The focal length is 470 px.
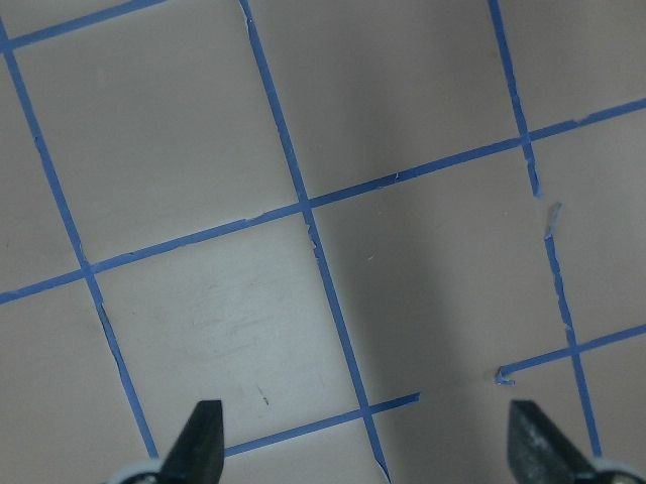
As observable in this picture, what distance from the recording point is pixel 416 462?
1.746ft

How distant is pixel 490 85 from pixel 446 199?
12.5 centimetres

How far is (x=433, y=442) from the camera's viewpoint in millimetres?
530

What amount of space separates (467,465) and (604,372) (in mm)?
187

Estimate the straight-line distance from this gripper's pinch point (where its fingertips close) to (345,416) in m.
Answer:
0.389

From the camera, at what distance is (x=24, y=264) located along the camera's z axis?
1.616 feet

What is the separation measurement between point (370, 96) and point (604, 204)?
0.908 feet

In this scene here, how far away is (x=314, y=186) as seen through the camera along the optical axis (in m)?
0.491

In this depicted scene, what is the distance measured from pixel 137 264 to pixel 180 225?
0.062 meters

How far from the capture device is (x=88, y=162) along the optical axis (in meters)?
0.482

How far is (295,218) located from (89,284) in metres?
0.231

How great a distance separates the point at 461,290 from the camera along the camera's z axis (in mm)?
509

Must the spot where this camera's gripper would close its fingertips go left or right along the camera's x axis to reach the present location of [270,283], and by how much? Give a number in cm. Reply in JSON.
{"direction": "left", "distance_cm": 7.4}

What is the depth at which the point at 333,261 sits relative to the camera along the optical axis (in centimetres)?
50.2

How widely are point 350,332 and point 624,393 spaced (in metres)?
0.321

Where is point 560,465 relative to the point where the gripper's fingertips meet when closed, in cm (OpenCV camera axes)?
(4.4, -0.4, -4.8)

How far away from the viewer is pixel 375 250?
0.501m

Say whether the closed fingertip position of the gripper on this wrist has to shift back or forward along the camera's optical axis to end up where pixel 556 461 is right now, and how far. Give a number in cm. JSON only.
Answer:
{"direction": "back", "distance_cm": 4.6}

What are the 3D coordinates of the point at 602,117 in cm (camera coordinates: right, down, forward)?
(28.9, -13.1, 49.0)

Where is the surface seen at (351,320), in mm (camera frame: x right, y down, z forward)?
(26, 86, 510)

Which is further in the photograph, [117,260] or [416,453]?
[416,453]

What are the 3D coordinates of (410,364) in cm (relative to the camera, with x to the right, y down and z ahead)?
(9.2, 13.7, 51.8)

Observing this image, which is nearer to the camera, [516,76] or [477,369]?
[516,76]

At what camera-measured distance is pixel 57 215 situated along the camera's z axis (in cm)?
48.7

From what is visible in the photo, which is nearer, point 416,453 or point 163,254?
point 163,254
